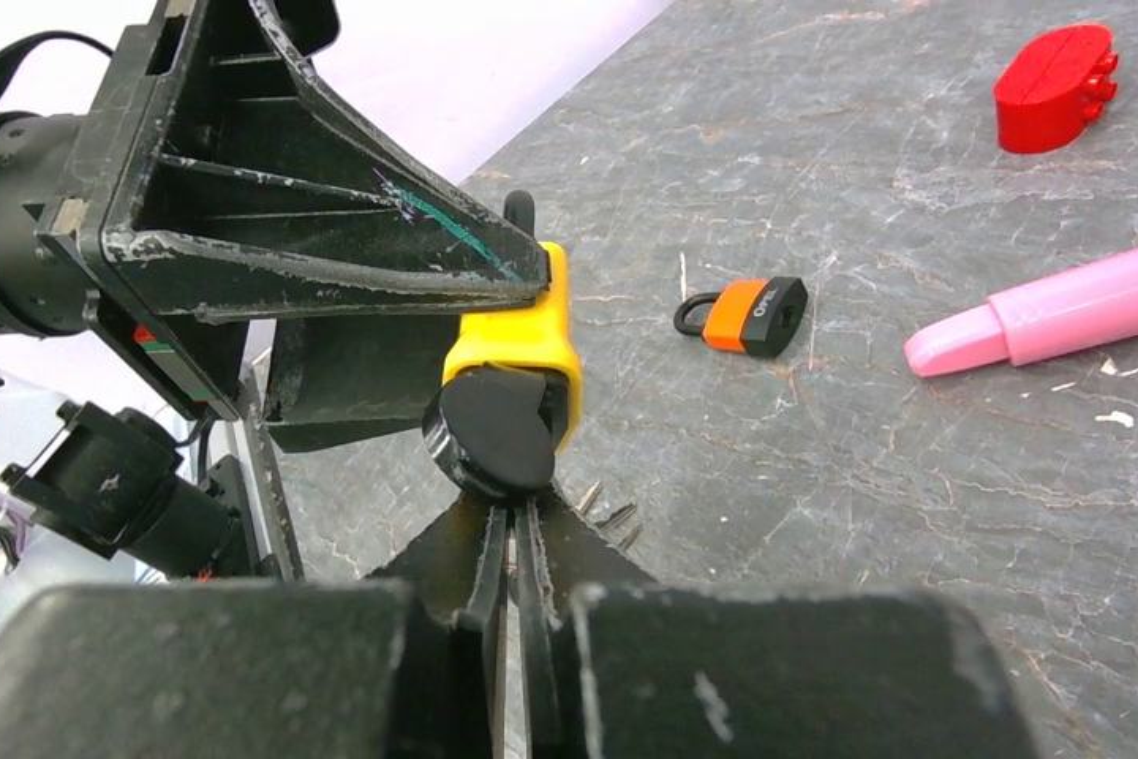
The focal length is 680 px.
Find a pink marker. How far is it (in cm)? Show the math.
Location: (1056, 309)
Opposite edges: (1044, 278), (1067, 353)
Apparent size = √((1067 − 1044)² + (353 − 278)²) = 78 px
Real size ≈ 3.2 cm
Distance from the camera = focal length × real size ÷ apparent size = 680 × 3.2 ÷ 78 = 27.9 cm
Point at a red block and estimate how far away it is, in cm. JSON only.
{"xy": [1056, 87], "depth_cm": 33.6}
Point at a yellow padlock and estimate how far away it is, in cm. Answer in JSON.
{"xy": [523, 332], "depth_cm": 13.8}
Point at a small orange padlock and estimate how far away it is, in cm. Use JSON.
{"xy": [756, 313], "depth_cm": 35.8}
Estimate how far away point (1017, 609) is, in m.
0.238
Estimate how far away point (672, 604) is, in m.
0.033
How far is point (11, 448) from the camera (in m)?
0.401
